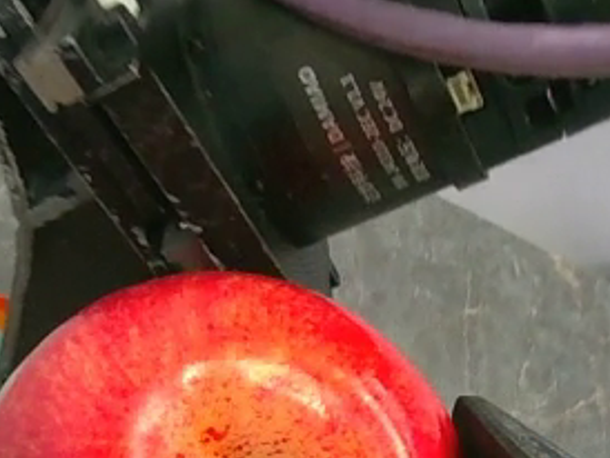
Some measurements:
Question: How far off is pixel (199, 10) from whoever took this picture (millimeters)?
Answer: around 161 mm

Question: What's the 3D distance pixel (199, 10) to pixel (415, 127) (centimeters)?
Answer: around 4.5 cm

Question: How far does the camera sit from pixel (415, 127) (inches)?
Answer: around 6.0 in

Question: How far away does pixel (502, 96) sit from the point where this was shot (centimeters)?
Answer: around 15.1 cm

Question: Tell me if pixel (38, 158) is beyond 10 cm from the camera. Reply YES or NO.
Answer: YES

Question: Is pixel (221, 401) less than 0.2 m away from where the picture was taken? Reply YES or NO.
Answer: YES

